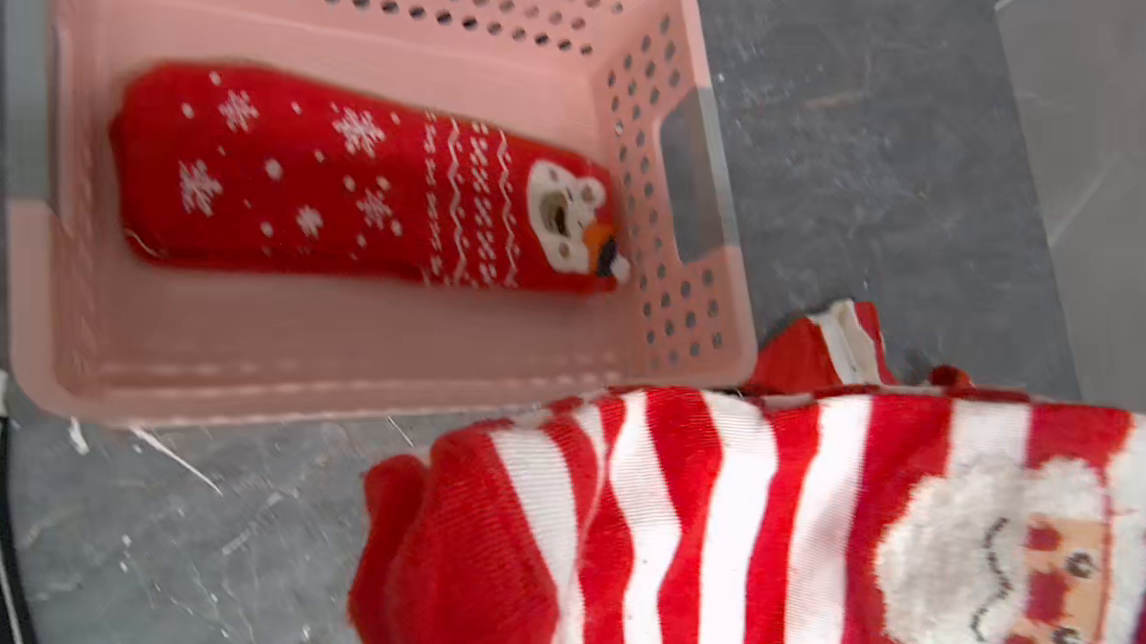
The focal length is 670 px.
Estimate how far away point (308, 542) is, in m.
0.303
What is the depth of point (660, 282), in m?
0.363
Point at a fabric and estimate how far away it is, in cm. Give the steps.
Location: (272, 170)
Endpoints: (115, 158), (611, 193)
Span in the image = √((611 − 115)² + (193 − 158)²) = 497 px
True span ≈ 24.4 cm
Depth = focal length × true span ÷ span in the image = 670 × 24.4 ÷ 497 = 32.9 cm
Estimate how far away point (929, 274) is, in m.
0.525
